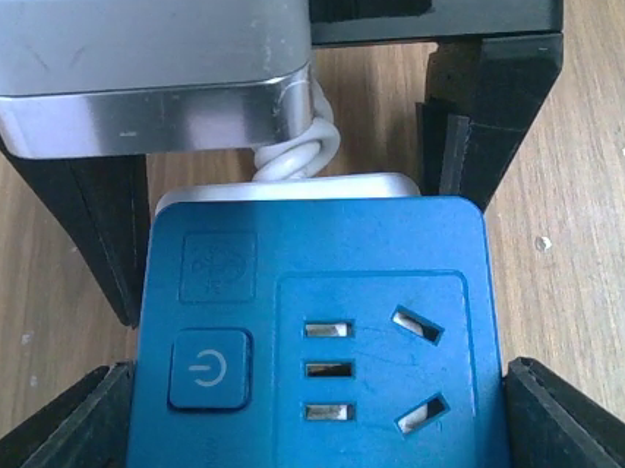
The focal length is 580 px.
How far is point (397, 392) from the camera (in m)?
0.088
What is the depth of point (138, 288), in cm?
16.3
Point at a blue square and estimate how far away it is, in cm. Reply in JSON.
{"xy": [210, 357], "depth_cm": 9.1}
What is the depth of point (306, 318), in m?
0.094
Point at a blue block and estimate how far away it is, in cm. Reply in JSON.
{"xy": [360, 433], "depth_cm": 8.6}
